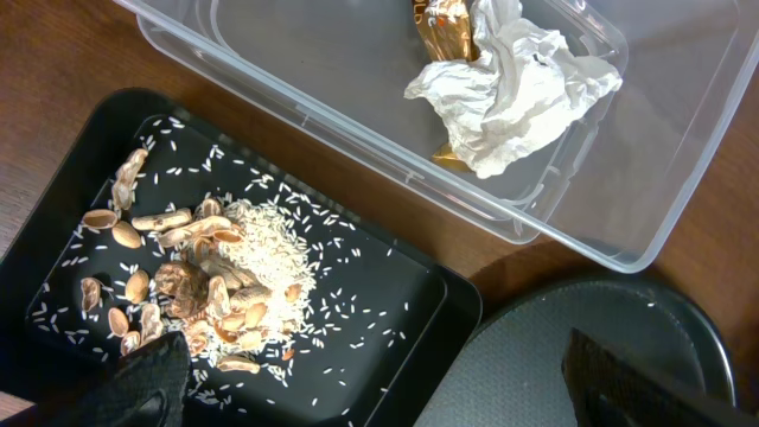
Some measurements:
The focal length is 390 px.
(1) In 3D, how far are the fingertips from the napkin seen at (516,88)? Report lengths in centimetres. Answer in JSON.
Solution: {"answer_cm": 20.7}
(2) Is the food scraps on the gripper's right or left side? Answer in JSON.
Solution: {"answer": "left"}
